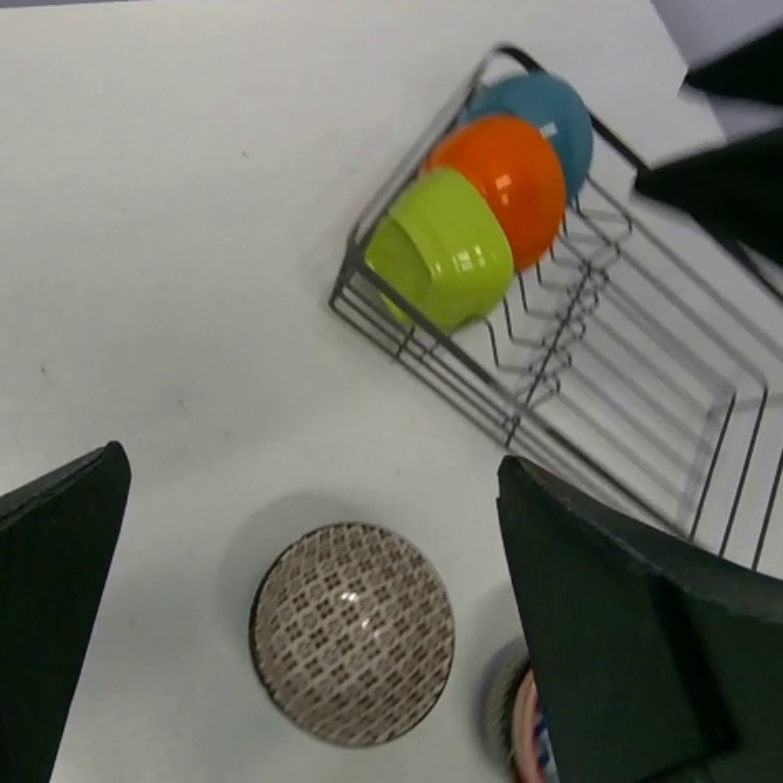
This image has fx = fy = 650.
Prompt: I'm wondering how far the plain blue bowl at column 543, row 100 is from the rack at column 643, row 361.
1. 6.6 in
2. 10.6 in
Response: 2

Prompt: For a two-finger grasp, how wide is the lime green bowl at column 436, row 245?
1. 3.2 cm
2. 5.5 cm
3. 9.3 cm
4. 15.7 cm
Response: 3

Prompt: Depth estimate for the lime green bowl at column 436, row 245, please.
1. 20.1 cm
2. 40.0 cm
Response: 2

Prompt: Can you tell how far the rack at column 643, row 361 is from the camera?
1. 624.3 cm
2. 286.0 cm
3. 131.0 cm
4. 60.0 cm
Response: 4

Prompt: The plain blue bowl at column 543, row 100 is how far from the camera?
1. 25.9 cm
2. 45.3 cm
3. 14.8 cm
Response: 2

